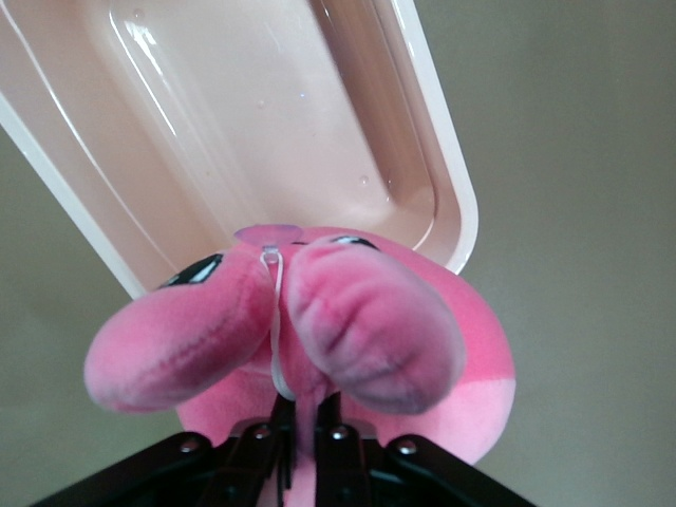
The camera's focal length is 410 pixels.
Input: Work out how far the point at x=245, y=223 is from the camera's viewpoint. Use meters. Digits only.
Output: 0.406
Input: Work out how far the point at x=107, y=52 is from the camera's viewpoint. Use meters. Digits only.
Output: 0.340
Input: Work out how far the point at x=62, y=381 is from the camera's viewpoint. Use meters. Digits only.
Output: 0.469
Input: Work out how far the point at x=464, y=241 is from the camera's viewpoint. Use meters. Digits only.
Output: 0.276
